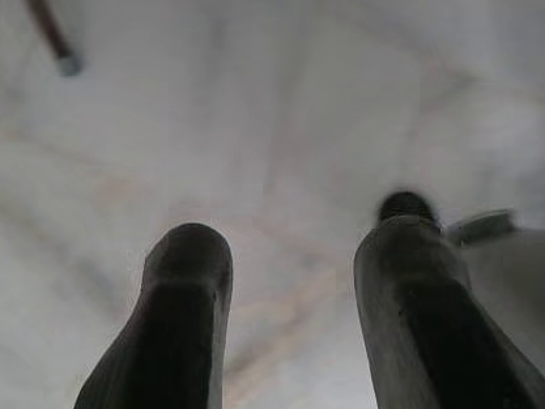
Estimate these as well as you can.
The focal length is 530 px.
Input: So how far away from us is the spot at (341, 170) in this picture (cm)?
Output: It's roughly 60.7 centimeters from the lens.
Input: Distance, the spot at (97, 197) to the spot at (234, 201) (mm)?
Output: Close to 168 millimeters.
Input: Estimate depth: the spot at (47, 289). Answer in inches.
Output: I'd estimate 25.9 inches.
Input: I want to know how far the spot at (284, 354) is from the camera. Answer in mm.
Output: 629 millimeters, roughly.
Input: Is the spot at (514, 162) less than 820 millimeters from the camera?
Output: Yes.
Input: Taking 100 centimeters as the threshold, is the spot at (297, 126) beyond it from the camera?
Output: No.
